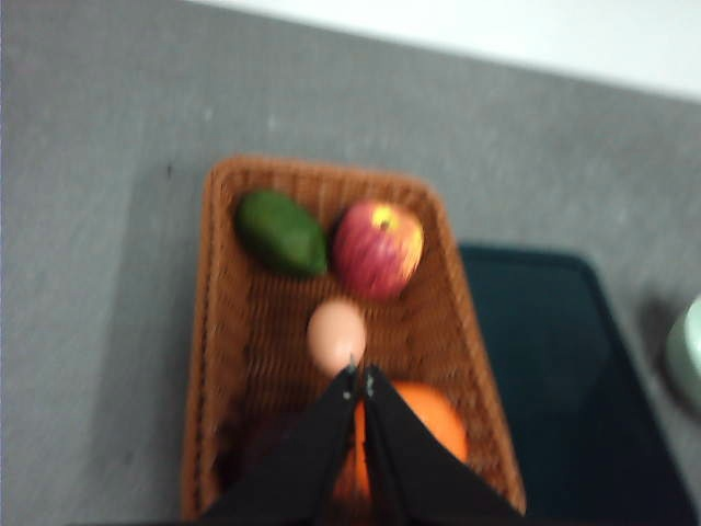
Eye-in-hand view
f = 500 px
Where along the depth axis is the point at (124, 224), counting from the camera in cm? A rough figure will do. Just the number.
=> 41
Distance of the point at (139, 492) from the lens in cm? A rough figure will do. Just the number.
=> 31
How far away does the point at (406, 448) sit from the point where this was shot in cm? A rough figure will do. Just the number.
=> 9
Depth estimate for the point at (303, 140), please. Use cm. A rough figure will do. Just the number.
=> 51
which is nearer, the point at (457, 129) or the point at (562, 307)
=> point at (562, 307)
